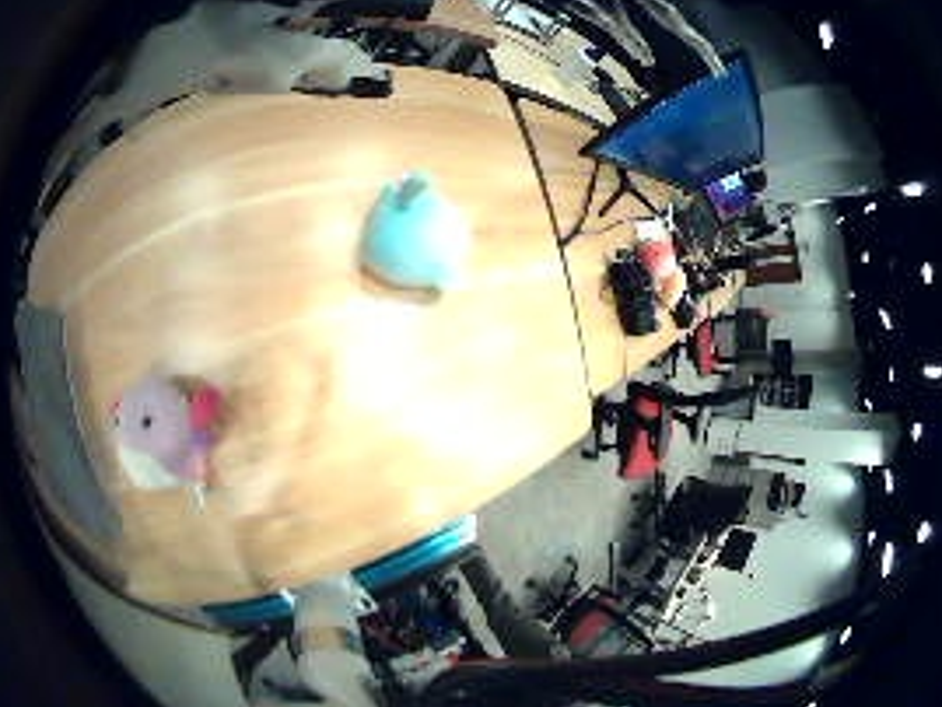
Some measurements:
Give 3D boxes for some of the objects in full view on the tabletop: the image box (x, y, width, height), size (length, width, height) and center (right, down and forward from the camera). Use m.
light blue plush toy: [361, 172, 112, 118], [0.106, 0.094, 0.116], [-0.062, -0.117, 0.263] m

